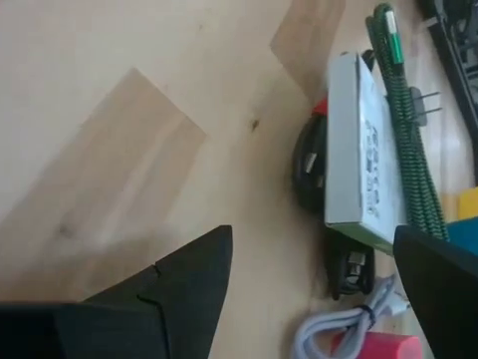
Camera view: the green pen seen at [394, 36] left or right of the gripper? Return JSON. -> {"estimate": "right"}
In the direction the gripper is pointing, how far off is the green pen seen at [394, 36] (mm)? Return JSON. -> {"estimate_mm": 100}
